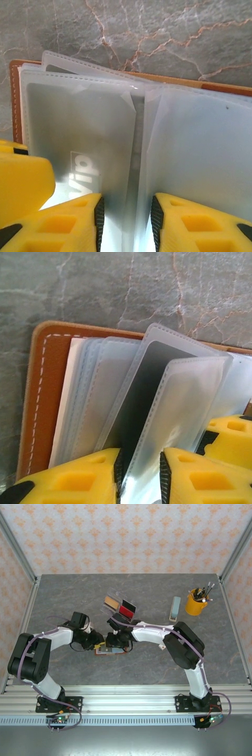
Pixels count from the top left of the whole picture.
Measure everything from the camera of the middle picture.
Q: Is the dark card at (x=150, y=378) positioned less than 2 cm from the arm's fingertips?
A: No.
